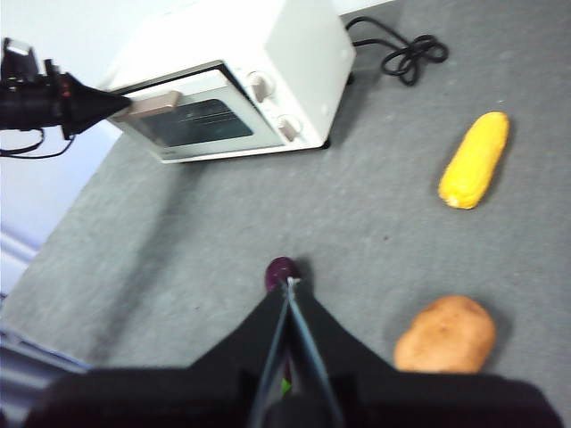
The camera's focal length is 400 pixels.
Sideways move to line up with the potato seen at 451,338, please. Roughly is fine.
Right by 13 cm

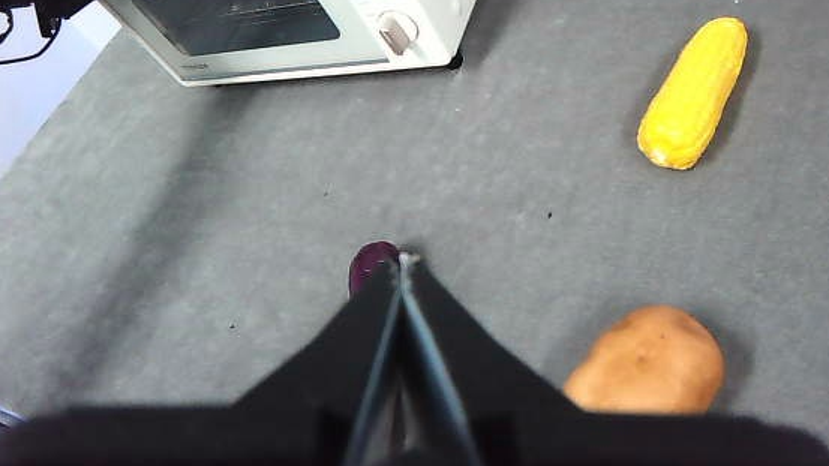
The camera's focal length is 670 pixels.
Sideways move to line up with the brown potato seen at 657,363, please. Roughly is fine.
Right by 13 cm

